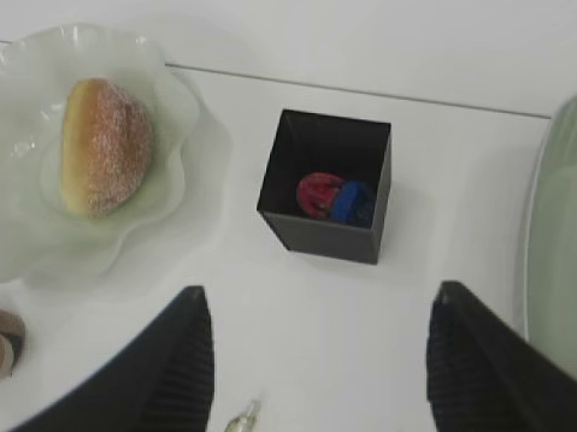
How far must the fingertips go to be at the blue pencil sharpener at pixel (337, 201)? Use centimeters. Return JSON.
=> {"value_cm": 30.2}
